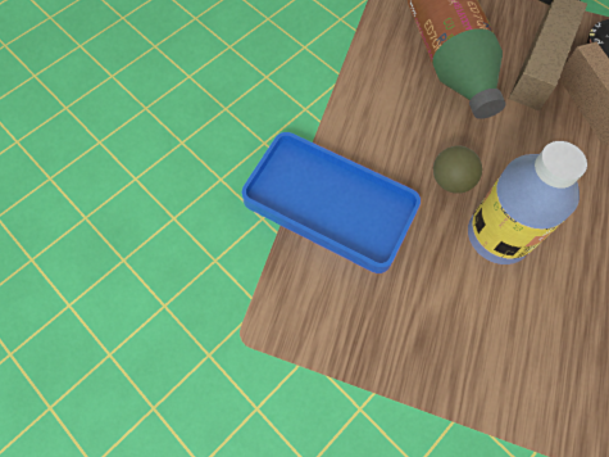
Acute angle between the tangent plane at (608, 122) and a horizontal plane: 90°
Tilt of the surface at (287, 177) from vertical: 90°
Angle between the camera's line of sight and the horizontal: 67°
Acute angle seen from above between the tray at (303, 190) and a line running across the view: 28°
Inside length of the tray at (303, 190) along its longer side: 5 in
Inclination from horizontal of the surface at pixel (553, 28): 0°
